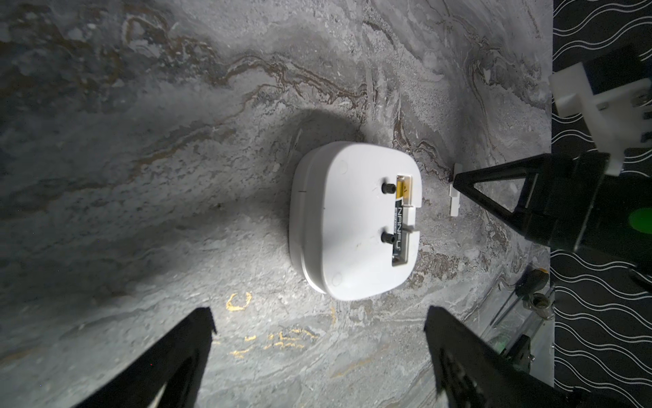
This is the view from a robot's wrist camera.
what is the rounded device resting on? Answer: it's resting on a grey marble-patterned tabletop.
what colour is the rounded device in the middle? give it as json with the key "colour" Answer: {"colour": "white"}
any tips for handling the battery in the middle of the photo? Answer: don't puncture or short it
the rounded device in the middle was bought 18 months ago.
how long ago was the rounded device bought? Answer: it was bought 18 months ago.
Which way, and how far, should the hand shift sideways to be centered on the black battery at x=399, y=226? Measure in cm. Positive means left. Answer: -5.4
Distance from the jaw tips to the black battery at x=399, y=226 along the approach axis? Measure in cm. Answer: 6.7
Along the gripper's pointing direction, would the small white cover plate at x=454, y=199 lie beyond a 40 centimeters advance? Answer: No
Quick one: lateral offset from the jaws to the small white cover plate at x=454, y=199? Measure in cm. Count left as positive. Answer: -15.4
